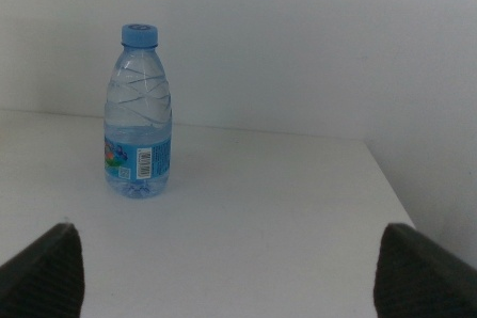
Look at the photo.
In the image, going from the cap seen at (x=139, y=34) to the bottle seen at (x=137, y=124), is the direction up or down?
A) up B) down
B) down
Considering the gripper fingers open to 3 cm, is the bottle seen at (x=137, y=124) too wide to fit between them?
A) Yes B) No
A) Yes
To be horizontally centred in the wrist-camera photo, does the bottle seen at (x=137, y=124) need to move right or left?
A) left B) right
B) right
